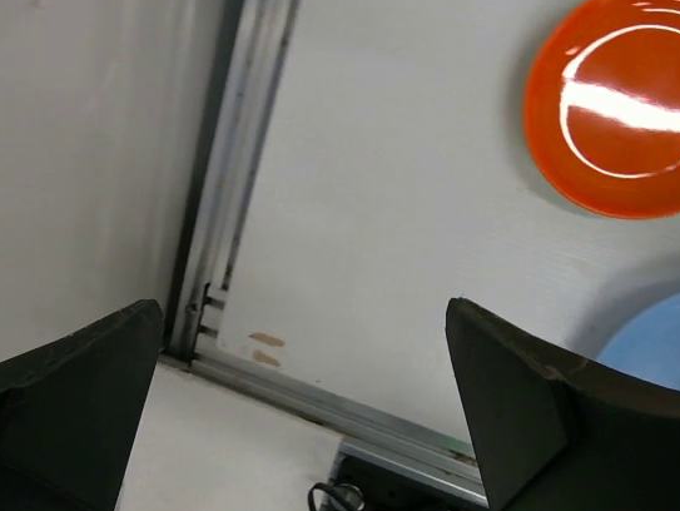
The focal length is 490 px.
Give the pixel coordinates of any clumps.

I don't see any clumps in this image.

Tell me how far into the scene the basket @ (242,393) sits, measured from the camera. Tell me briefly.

I can't see the basket here.

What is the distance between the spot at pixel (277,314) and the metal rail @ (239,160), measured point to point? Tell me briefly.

Estimated: 5.4 in.

